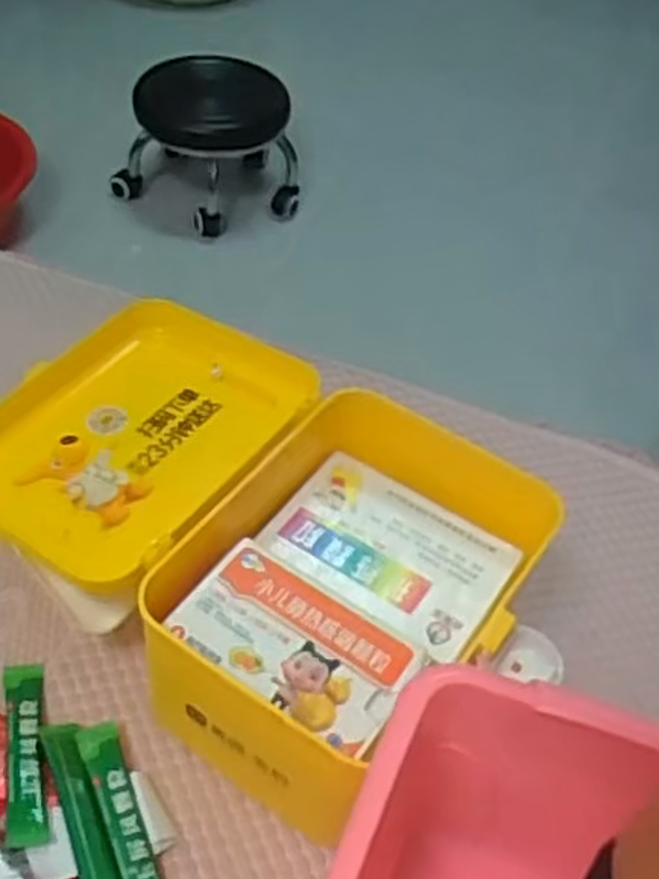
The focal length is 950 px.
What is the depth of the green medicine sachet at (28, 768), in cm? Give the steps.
Endpoints: (25, 664), (27, 848)
Physical size ≈ 10.6 cm
Size in pixels = √((27 − 25)² + (848 − 664)²) = 184 px
Distance from the camera = focal length × physical size ÷ size in pixels = 950 × 10.6 ÷ 184 = 54.7 cm
